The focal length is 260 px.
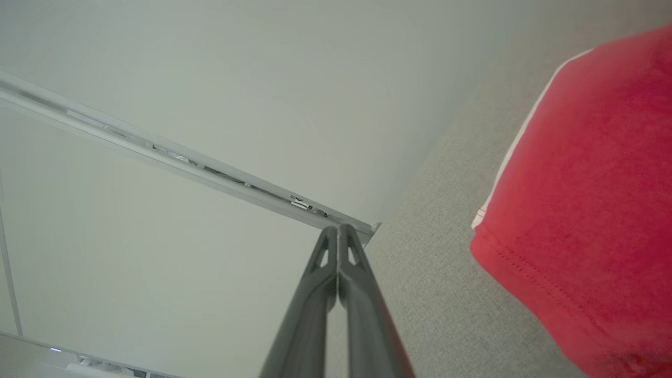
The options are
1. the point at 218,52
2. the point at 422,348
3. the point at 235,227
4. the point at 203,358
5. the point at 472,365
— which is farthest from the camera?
the point at 203,358

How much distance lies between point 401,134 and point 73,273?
110.2cm

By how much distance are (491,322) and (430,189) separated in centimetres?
18.9

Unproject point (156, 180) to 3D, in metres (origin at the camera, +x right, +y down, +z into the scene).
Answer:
(-0.470, -0.076, 0.671)

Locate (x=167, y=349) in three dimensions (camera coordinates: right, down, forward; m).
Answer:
(-0.668, 0.554, 1.006)

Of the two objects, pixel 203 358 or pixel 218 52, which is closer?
pixel 218 52

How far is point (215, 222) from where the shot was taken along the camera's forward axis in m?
0.737

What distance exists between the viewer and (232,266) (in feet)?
2.680

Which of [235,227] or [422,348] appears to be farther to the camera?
[235,227]

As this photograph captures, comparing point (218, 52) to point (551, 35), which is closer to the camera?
point (551, 35)

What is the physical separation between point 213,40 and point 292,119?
0.222 metres

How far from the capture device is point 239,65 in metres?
0.554

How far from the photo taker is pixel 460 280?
226 millimetres

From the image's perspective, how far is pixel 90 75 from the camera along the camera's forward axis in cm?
54.8

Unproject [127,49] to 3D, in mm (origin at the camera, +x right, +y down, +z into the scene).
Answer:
(-441, -339, 528)

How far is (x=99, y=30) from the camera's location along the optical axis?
507 millimetres

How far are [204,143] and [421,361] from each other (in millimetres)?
645

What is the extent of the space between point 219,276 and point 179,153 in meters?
0.403

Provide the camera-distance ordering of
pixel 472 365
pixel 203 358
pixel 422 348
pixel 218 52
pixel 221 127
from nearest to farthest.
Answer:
pixel 472 365 < pixel 422 348 < pixel 218 52 < pixel 221 127 < pixel 203 358

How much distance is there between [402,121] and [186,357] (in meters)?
1.196

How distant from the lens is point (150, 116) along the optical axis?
23.56 inches

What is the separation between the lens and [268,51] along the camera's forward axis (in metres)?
0.543

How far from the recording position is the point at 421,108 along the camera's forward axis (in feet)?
2.012
